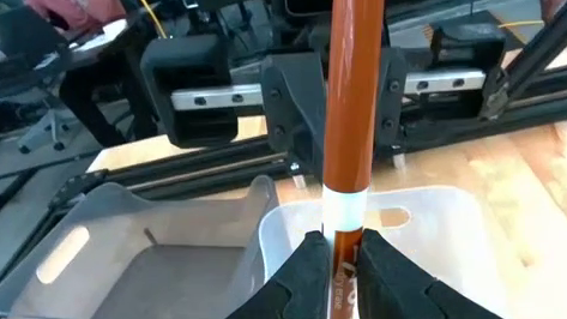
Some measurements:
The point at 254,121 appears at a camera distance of 54.3cm.
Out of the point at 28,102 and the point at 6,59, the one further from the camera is the point at 28,102.
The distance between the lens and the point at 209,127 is 22.9cm.
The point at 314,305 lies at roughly 6.3cm from the camera.
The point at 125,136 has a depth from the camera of 240.3cm.
